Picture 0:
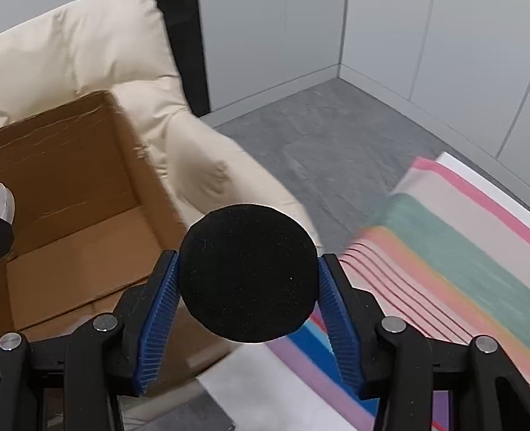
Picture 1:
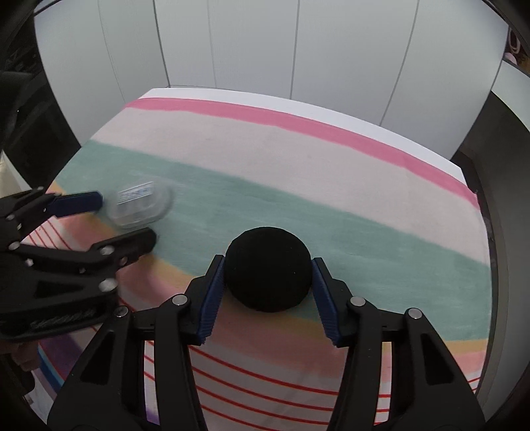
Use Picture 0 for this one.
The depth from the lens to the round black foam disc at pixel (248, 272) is 4.4 inches.
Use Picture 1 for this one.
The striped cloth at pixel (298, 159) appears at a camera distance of 7.0 inches.
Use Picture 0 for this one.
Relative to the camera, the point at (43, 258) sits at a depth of 16.8 inches.
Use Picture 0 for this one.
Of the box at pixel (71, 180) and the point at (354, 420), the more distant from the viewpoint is the box at pixel (71, 180).
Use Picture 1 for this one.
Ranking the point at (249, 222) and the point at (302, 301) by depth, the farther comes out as the point at (249, 222).
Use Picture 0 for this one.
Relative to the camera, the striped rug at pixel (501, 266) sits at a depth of 15.4 inches.
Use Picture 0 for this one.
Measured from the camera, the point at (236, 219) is 4.6 inches away.
